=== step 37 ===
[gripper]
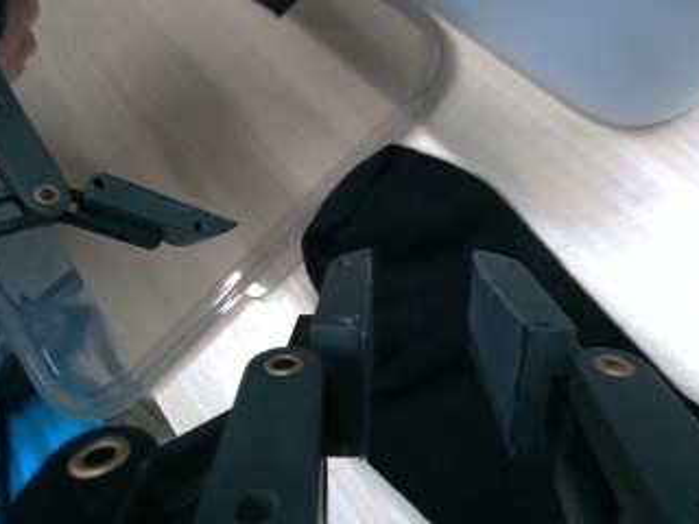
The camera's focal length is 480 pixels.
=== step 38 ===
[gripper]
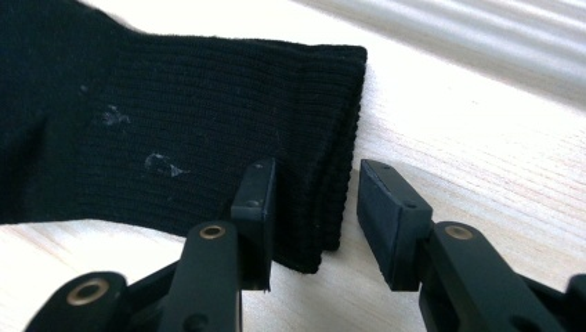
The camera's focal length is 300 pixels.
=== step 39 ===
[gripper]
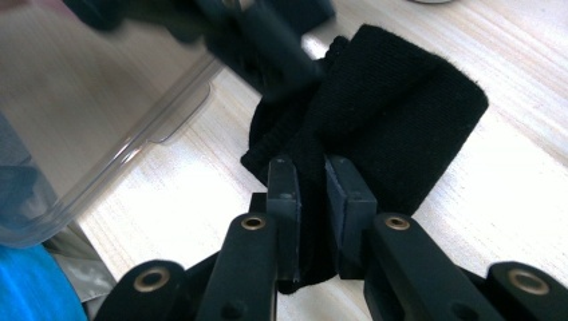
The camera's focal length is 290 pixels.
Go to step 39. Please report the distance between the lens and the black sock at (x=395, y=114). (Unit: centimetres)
approximately 8.7 centimetres
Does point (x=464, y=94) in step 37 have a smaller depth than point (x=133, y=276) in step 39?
no
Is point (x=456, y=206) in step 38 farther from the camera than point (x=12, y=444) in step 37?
no
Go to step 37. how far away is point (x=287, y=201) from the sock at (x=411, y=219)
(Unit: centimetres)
approximately 5.7 centimetres
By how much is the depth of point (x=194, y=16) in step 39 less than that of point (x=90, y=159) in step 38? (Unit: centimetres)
3.2 centimetres
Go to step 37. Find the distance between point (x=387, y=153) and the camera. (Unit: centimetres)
approximately 18.3 centimetres
